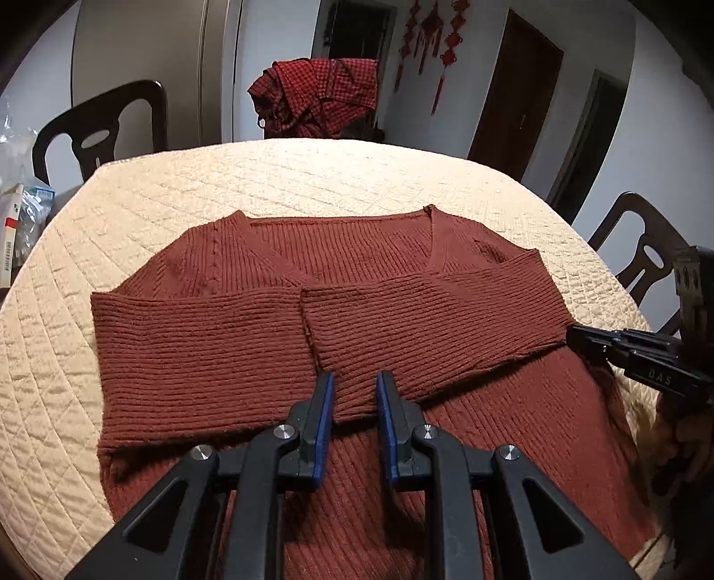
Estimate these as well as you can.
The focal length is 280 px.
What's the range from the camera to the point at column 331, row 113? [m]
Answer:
0.83
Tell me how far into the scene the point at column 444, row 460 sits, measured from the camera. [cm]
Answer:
6
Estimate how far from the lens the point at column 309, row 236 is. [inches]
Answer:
9
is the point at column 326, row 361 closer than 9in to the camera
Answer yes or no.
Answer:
Yes.
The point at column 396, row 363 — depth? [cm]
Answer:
13
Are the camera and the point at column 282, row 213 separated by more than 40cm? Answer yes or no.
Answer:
No.
